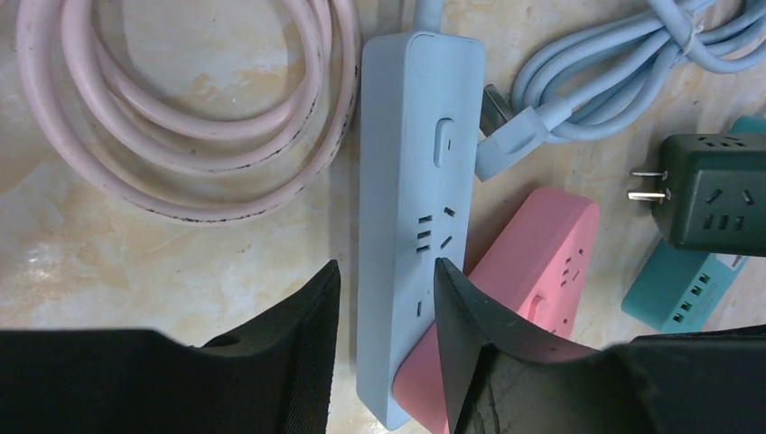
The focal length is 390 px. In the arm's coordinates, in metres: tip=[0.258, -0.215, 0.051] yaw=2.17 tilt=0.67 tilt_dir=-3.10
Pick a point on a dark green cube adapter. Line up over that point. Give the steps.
Dark green cube adapter: at (714, 190)
Spot straight below the gripper: (381, 259)
Offset right in the picture ≈ 0.176 m
Offset up in the picture ≈ 0.018 m
Picture right, in the arm's axes = (cos(yaw), sin(yaw)) = (cos(2.17), sin(2.17)) = (-0.564, 0.826)
Picture up, in the arm's axes = (-sin(yaw), cos(yaw)) = (-0.826, -0.564)
Move = offset right × picture right + offset up × picture up = 0.176 × (-0.564, 0.826) + 0.018 × (-0.826, -0.564) = (-0.114, 0.135) m
Target = tip + move = (0.258, -0.215) + (-0.114, 0.135) = (0.144, -0.080) m
Length of the move = √((-0.114)² + 0.135²) = 0.177 m
Already lined up (within 0.02 m)? 0.177 ≥ 0.02, so no
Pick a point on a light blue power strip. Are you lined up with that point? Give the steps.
Light blue power strip: at (416, 181)
Spot straight below the gripper: (381, 259)
Offset right in the picture ≈ 0.012 m
Offset up in the picture ≈ 0.033 m
Picture right, in the arm's axes = (cos(yaw), sin(yaw)) = (cos(2.17), sin(2.17)) = (-0.564, 0.826)
Picture up, in the arm's axes = (-sin(yaw), cos(yaw)) = (-0.826, -0.564)
Move = offset right × picture right + offset up × picture up = 0.012 × (-0.564, 0.826) + 0.033 × (-0.826, -0.564) = (-0.034, -0.009) m
Target = tip + move = (0.258, -0.215) + (-0.034, -0.009) = (0.224, -0.224) m
Length of the move = √((-0.034)² + (-0.009)²) = 0.035 m
Lined up (within 0.02 m)? 0.035 ≥ 0.02, so no
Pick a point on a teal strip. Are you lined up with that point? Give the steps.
Teal strip: at (682, 289)
Spot straight below the gripper: (381, 259)
Offset right in the picture ≈ 0.216 m
Offset up in the picture ≈ -0.059 m
Picture right, in the arm's axes = (cos(yaw), sin(yaw)) = (cos(2.17), sin(2.17)) = (-0.564, 0.826)
Picture up, in the arm's axes = (-sin(yaw), cos(yaw)) = (-0.826, -0.564)
Move = offset right × picture right + offset up × picture up = 0.216 × (-0.564, 0.826) + (-0.059) × (-0.826, -0.564) = (-0.073, 0.212) m
Target = tip + move = (0.258, -0.215) + (-0.073, 0.212) = (0.185, -0.003) m
Length of the move = √((-0.073)² + 0.212²) = 0.224 m
Lined up (within 0.02 m)? 0.224 ≥ 0.02, so no
